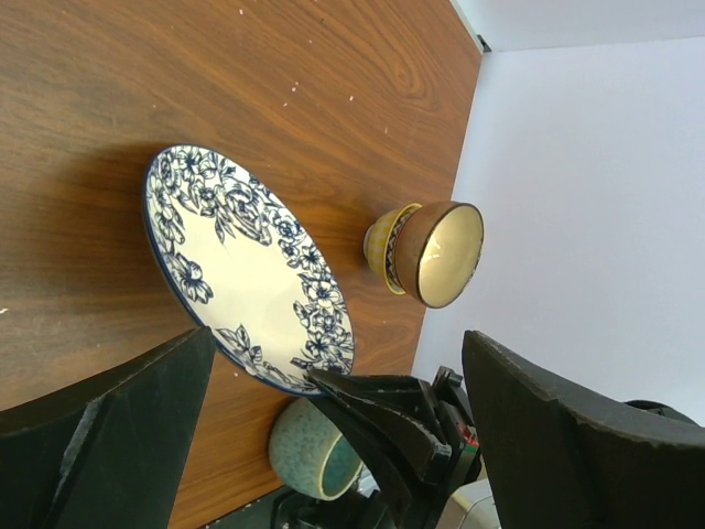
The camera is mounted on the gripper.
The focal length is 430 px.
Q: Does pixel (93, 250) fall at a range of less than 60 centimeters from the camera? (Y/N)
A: Y
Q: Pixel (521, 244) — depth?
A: 77.6 centimeters.
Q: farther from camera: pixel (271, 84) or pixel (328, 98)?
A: Pixel (328, 98) is farther.
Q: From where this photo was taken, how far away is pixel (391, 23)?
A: Estimated at 52.6 centimeters.
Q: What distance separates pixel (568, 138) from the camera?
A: Looks like 74.6 centimeters.
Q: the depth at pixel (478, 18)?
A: I'd say 73.2 centimeters.
